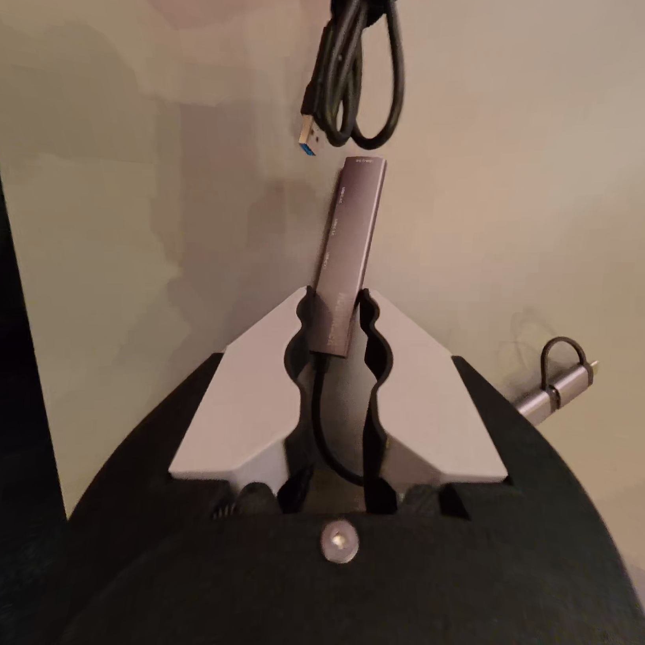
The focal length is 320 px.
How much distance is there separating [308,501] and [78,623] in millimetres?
113

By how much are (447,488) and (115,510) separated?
0.06 m

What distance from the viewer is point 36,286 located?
0.15 meters

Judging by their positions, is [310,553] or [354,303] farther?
[354,303]

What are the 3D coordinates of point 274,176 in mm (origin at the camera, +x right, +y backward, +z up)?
(-24, -169, 77)

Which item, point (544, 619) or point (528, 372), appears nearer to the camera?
point (544, 619)

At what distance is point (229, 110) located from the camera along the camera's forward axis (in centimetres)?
17.2

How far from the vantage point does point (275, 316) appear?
0.368ft

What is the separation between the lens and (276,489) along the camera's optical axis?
75mm

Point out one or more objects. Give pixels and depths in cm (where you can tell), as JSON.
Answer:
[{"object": "bundled black cable", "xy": [359, 79]}, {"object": "hub", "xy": [350, 247], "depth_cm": 15.6}]

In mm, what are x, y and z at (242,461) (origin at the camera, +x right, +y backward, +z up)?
(-16, -66, -28)

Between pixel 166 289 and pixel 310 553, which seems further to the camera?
pixel 166 289

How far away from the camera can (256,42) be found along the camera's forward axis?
181mm

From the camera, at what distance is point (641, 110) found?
20.1 centimetres

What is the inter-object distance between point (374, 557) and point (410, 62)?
0.797 ft

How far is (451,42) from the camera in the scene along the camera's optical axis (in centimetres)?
19.4

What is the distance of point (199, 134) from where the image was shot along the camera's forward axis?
16.9 cm

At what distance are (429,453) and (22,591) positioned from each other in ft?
0.77
